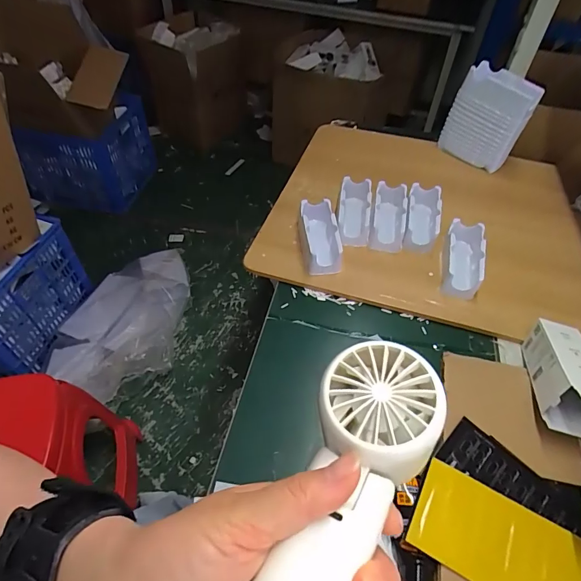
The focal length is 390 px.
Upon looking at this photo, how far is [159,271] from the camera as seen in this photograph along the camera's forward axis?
154.1cm

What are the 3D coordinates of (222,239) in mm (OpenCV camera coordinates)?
(-303, -227, 1736)

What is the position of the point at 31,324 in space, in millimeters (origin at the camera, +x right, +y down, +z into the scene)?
(-862, 114, 1288)

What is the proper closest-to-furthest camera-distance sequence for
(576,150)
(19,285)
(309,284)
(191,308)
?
(309,284)
(576,150)
(19,285)
(191,308)

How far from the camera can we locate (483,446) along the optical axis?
525 millimetres

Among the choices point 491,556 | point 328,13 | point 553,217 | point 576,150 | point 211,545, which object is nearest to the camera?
point 211,545

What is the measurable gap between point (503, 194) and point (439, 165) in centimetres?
17.0

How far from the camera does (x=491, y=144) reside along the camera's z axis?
36.64 inches

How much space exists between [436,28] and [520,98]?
1722 mm

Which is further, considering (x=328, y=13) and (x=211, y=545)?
(x=328, y=13)

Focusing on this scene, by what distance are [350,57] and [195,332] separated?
175.3cm

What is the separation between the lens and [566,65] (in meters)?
1.391

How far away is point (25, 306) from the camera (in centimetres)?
125.5

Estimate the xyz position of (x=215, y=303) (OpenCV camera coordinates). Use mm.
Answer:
(-309, 54, 1586)

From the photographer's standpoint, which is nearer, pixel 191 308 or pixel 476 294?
pixel 476 294

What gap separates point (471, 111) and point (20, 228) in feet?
4.165

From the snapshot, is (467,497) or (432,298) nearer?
(467,497)

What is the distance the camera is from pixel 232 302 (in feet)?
5.260

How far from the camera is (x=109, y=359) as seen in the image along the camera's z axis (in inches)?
50.09

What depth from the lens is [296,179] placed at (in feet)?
3.112

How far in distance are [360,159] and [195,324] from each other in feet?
2.935

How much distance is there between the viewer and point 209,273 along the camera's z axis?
168.6cm

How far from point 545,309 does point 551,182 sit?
0.435 meters
